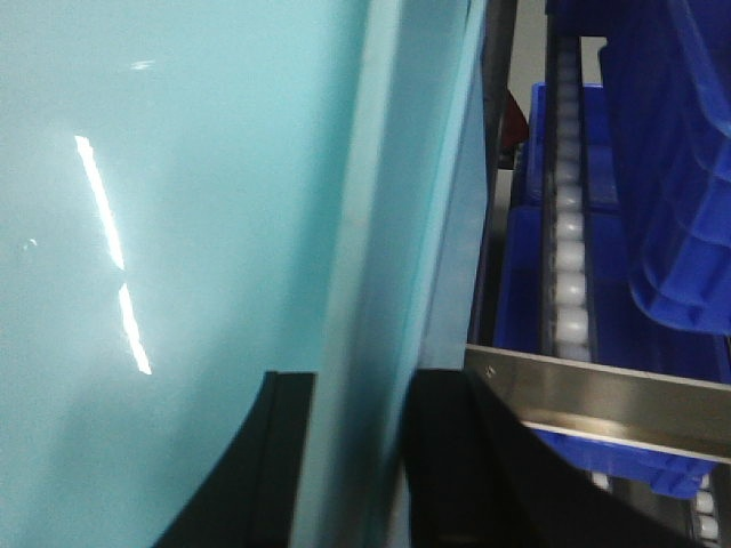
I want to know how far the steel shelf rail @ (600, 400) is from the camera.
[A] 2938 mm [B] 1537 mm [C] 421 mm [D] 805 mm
C
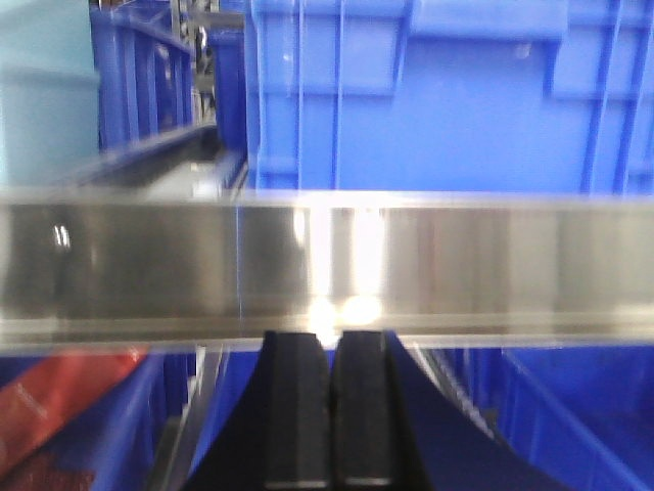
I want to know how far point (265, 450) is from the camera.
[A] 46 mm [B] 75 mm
B
